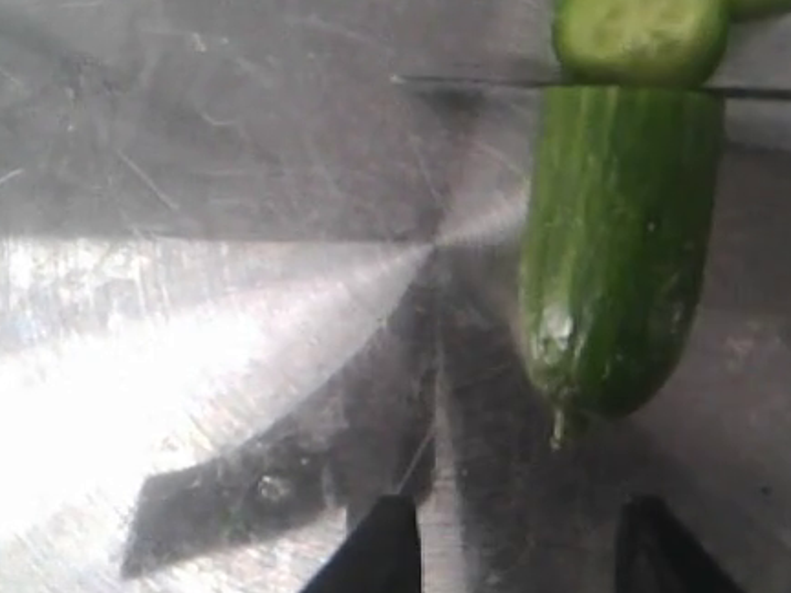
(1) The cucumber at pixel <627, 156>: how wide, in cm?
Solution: Around 2.2 cm, I'd say.
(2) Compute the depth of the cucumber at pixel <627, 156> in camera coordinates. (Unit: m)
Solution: Around 0.106 m.
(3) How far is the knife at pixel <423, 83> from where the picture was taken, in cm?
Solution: Around 13.4 cm.
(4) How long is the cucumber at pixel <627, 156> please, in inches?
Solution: It's about 1.6 in long.
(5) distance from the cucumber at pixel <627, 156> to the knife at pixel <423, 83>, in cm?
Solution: I get 4.1 cm.
